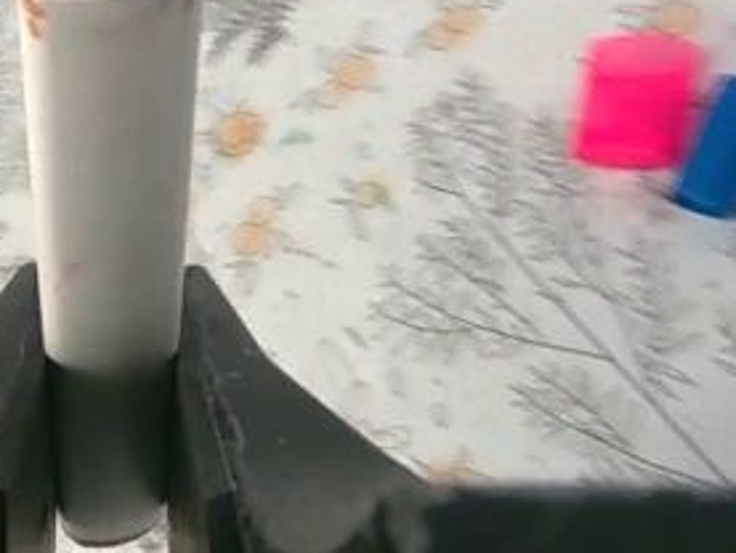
What's the camera-distance offset of the surface at 527,285 beyond the white-barrelled pen at 110,110?
8.6 inches
Which is closer to the camera if you compare the surface at 248,214 and the surface at 1,59?
The surface at 248,214
how far is it the surface at 625,304 to the white-barrelled pen at 110,110
8.7 inches
